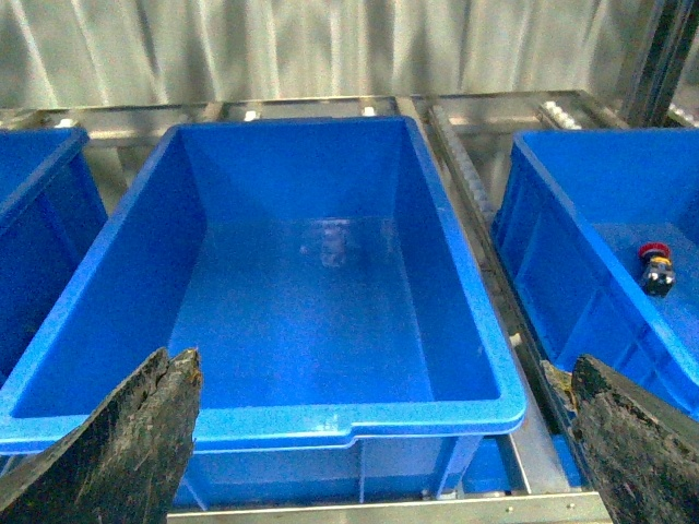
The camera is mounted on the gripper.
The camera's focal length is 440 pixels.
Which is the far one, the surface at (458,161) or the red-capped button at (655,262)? The surface at (458,161)
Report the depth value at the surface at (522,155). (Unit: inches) 22.6 inches
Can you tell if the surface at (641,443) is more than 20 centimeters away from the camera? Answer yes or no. No
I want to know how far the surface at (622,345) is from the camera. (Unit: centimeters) 37.8 centimeters
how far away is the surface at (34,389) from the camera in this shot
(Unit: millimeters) 306 millimeters
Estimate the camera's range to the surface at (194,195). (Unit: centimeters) 69.2 centimeters
